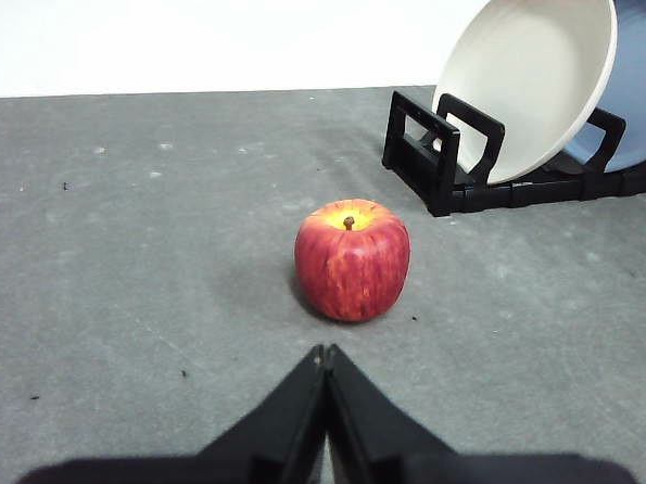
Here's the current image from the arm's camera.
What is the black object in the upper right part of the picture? A dish rack
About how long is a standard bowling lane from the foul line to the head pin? It is about 60 feet, or roughly 18.3 meters, long.
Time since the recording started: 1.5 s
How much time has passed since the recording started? 1.5 seconds have passed since the recording started.
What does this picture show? A red apple with a yellow top sits on a gray surface, with plates in a black rack behind it and a dark gripper in the foreground.
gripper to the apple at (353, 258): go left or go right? Right
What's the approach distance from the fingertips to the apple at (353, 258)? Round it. 0.15m
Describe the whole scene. A red apple with yellow around its stem rests near the middle of a gray, slightly speckled surface. At the upper right, a black rack holds a cream-colored plate and a blue one. The dark fingers of a gripper reach in from the bottom edge, and the background at the top is bright white.
